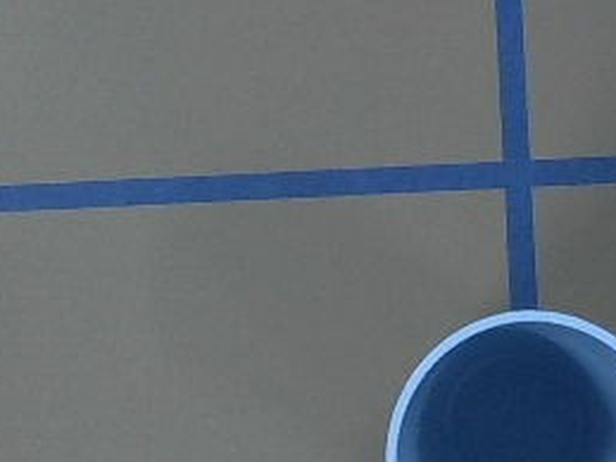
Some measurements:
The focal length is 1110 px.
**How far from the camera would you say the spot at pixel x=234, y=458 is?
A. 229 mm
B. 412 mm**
B.

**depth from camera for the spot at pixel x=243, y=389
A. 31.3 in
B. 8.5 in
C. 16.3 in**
C.

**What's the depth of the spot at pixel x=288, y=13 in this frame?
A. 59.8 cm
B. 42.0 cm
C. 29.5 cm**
B.

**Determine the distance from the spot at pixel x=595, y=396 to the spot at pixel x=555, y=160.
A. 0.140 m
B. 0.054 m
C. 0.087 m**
C.

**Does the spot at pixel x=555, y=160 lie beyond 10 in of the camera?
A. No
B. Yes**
B.

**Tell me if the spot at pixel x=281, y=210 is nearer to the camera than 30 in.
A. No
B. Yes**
B.

